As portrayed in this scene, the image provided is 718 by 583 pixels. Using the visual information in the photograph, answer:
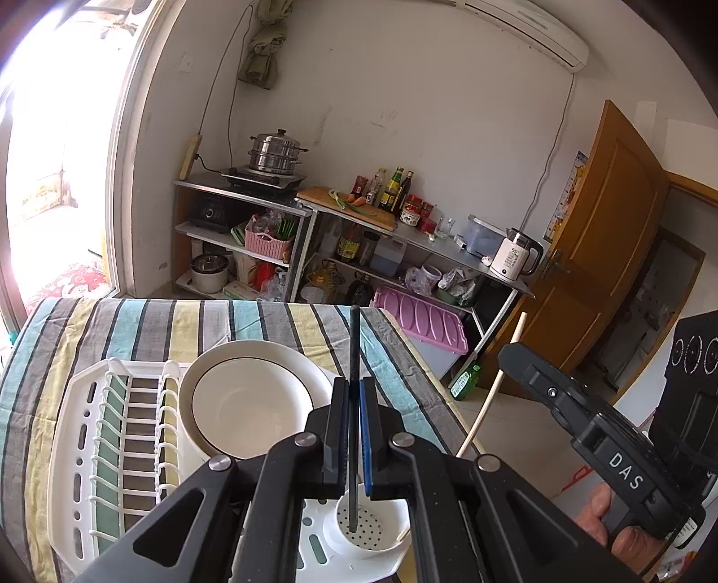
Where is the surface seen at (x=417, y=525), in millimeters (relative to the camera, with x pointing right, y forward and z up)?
(15, 53, -53)

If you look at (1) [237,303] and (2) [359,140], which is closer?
(1) [237,303]

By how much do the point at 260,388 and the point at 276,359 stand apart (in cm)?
3.7

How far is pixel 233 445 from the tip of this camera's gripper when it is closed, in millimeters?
144

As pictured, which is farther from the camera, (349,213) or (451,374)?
(451,374)

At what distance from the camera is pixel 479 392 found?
62.18 inches

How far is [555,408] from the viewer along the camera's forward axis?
0.104 m

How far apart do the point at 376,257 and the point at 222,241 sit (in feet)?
2.676

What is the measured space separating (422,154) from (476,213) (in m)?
0.455

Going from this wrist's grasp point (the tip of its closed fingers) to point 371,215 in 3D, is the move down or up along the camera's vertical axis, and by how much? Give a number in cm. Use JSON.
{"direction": "up", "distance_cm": 46.8}

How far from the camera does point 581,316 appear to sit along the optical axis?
128.5 cm

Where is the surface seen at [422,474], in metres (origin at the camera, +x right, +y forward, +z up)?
(0.019, 0.065, -0.044)

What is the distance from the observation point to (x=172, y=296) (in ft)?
4.417

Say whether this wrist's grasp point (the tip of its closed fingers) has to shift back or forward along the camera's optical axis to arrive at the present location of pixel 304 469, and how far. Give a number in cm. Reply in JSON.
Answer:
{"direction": "back", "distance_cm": 6.0}

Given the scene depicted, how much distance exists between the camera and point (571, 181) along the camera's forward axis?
1.160 meters

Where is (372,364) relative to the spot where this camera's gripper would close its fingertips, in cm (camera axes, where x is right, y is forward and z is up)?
(2.8, 32.0, -4.9)

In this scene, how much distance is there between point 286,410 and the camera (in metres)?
0.257

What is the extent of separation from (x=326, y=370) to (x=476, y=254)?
1.233 meters

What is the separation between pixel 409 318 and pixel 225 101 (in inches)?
60.63

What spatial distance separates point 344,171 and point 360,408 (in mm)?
1535

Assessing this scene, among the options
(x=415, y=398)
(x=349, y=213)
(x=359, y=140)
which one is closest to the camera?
(x=415, y=398)

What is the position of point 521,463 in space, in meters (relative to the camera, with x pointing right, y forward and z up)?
(0.959, 1.210, -0.864)

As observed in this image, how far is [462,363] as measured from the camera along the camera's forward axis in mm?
1482

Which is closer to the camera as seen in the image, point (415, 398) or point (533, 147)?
point (415, 398)

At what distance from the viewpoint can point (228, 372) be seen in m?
0.256

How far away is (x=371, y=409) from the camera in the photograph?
9.7cm

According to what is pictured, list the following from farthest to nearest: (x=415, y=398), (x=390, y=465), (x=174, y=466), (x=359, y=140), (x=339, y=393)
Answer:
1. (x=359, y=140)
2. (x=415, y=398)
3. (x=174, y=466)
4. (x=339, y=393)
5. (x=390, y=465)
